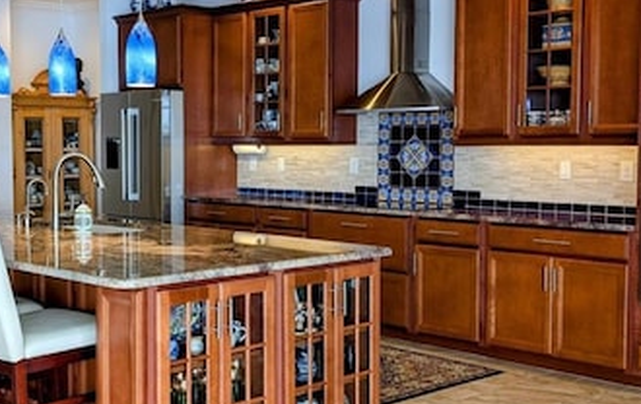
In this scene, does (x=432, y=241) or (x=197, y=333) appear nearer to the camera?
(x=197, y=333)

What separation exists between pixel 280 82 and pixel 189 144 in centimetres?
100

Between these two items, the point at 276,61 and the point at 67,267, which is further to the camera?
the point at 276,61

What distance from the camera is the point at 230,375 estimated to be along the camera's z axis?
10.5ft

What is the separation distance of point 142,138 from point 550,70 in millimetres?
3351

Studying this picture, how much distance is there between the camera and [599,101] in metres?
5.24

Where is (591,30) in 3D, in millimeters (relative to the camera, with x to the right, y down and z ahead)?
(1509, -968, 5253)

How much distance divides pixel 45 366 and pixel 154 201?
4147 mm

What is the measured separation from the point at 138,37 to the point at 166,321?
1289mm

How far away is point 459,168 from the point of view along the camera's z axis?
244 inches

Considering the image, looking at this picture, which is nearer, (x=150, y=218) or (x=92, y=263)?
(x=92, y=263)

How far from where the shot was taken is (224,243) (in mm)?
3850

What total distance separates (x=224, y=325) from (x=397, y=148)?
3.49 metres

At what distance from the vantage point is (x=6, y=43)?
829 cm

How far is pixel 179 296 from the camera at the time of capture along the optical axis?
3018mm

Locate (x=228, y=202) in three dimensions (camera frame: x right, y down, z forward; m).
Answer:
(-0.71, 0.01, 6.90)

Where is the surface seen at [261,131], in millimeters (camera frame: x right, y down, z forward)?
(-460, -548, 6973)

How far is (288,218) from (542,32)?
6.96 feet

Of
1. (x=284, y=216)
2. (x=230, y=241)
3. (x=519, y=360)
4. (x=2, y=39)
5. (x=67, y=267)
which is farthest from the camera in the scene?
(x=2, y=39)

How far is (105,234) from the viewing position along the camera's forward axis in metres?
4.20

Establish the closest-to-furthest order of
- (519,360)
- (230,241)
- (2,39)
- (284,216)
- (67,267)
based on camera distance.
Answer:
1. (67,267)
2. (230,241)
3. (519,360)
4. (284,216)
5. (2,39)

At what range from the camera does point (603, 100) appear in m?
5.23

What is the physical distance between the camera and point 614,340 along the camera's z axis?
16.5 feet
